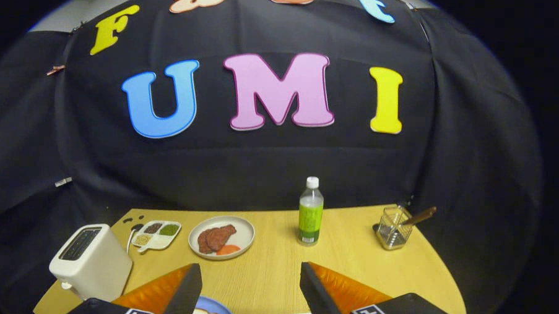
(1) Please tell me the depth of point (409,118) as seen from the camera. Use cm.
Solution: 68.9 centimetres
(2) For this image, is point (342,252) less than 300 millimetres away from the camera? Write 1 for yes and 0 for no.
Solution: 0
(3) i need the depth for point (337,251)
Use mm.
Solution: 484 millimetres
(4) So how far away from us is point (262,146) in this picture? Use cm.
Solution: 69.3 centimetres
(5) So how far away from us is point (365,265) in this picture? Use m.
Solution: 0.416 metres
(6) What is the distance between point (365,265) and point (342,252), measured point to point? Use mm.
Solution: 81 millimetres
